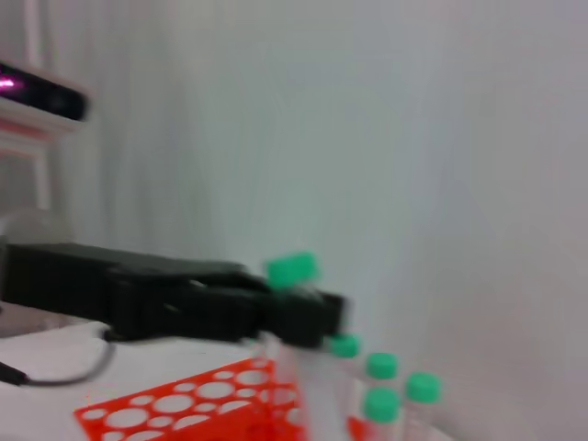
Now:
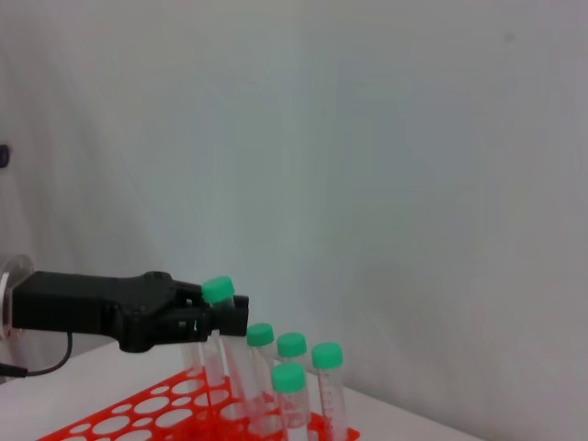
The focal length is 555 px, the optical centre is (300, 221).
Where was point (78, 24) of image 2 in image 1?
out of view
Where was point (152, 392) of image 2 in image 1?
[215, 374]
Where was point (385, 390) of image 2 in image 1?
[454, 425]
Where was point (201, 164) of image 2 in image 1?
[298, 149]
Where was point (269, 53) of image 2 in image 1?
[402, 48]
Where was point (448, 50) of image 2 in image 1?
out of view
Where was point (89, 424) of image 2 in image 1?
[152, 396]
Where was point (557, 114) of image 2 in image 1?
out of view
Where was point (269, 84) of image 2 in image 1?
[394, 81]
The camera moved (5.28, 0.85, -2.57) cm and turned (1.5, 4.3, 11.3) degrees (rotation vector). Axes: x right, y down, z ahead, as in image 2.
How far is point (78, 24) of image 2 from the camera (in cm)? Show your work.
Match in image 1: out of view, so can't triangulate
Depth by eye ≈ 80.2 cm
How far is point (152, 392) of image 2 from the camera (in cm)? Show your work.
Match in image 1: (215, 374)
Lens distortion: small
With the camera's turn undone = (215, 374) rotated by (-1.5, -4.3, -11.3) degrees = (205, 410)
Parallax in x = 205 − 152 = 53 px
Pixels from centre = 205 − 300 = -95 px
Depth = (focal length × move right − pixels from centre × move ahead) ÷ parallax = (555 × 5.28 − (-95) × (-2.57)) ÷ 53 = (2930.4 − 244.15) ÷ 53 = 2686.25 ÷ 53 = 50.7 cm
